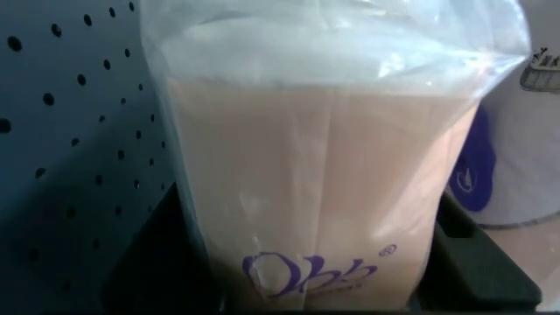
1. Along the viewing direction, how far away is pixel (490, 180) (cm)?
16.5 centimeters
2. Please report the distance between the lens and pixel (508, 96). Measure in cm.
14.6 centimeters
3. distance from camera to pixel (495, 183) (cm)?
16.2 centimeters
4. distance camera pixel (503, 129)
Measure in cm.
15.2 centimeters
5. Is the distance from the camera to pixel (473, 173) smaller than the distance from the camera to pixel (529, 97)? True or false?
false
